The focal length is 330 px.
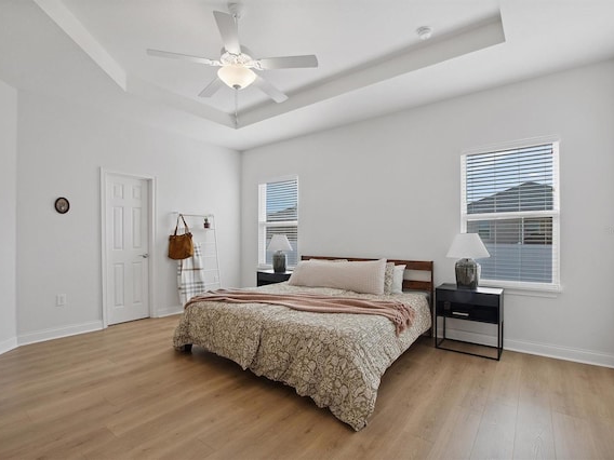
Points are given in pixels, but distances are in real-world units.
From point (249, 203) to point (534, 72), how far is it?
14.1 feet

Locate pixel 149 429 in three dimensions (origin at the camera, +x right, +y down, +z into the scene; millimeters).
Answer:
(-972, 1230, 2016)

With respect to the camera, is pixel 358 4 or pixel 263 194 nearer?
pixel 358 4

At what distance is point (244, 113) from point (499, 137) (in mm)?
3202

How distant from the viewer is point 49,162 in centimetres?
373

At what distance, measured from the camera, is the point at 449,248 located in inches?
149

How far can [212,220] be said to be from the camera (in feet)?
18.0

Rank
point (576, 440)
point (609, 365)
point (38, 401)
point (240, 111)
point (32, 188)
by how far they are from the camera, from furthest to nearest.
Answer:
point (240, 111) → point (32, 188) → point (609, 365) → point (38, 401) → point (576, 440)

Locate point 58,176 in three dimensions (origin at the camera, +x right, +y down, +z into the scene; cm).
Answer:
(-292, -63, 381)

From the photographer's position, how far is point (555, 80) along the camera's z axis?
3.26 meters

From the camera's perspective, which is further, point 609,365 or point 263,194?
point 263,194

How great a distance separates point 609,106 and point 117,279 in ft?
18.7

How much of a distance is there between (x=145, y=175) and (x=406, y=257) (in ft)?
12.2

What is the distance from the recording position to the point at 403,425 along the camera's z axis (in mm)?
2082

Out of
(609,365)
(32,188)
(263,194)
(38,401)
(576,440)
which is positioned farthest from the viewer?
(263,194)

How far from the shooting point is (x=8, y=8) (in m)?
2.19

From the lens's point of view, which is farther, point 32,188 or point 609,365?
point 32,188

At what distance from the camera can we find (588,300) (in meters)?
3.10

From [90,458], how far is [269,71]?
11.6 feet

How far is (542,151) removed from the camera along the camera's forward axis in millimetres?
3358

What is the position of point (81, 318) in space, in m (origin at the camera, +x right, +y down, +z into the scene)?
(-2.77, 1.08, 3.98)

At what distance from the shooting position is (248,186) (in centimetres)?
592

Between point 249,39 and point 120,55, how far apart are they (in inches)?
51.9
